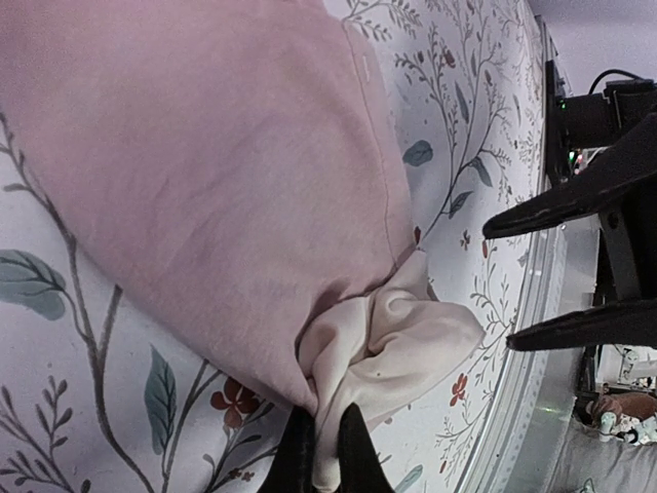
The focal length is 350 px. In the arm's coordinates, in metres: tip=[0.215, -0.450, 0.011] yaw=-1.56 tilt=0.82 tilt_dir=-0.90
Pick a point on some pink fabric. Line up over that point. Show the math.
Pink fabric: at (208, 139)
Spot straight below the gripper: (304, 406)
Gap right in the picture ≈ -0.033 m
Gap up in the picture ≈ 0.075 m
Picture right, in the arm's axes = (cos(yaw), sin(yaw)) = (cos(-1.56), sin(-1.56)) = (0.011, -1.000)
Picture up, in the arm's axes = (-sin(yaw), cos(yaw)) = (1.000, 0.011)
Move = gap right * picture right + gap up * picture up = -0.033 * (0.011, -1.000) + 0.075 * (1.000, 0.011) = (0.075, 0.034) m
Goal = tip + move = (0.215, -0.450) + (0.075, 0.034) = (0.290, -0.416) m
Distance to move = sqrt(0.075^2 + 0.034^2) = 0.082 m
Already lined up (within 0.02 m)? 0.082 >= 0.02, so no
